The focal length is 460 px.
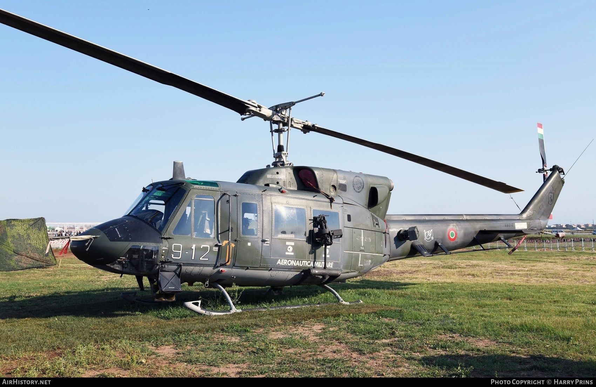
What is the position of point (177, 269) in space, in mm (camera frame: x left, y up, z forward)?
(2518, -1583, 9586)

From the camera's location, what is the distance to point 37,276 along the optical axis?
19.5 metres

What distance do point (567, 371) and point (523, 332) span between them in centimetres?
237

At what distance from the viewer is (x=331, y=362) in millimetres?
6328

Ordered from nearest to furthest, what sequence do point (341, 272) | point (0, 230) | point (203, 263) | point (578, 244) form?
point (203, 263)
point (341, 272)
point (0, 230)
point (578, 244)

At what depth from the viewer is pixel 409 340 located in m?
7.71

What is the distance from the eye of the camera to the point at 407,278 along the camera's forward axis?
17.7 m

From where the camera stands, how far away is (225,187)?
10.5m

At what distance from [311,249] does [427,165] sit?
13.9 feet

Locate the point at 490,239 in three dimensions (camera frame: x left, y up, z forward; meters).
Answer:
(-6.69, -1.60, 15.97)

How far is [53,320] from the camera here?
9.24 metres

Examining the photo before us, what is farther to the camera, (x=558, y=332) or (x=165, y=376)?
(x=558, y=332)

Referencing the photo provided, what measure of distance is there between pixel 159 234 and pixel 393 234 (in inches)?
281

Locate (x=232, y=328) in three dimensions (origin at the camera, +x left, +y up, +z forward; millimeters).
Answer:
(1222, -2506, 8547)

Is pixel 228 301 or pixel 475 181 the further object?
pixel 475 181

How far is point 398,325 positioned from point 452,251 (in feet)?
27.0

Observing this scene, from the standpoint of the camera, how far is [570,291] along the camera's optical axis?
13266 millimetres

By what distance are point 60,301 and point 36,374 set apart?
727 centimetres

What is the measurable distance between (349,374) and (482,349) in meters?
2.51

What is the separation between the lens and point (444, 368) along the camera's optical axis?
600 centimetres

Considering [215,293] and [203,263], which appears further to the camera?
[215,293]

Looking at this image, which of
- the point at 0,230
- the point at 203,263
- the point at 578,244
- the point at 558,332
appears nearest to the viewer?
the point at 558,332

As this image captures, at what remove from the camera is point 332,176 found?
12.2 meters
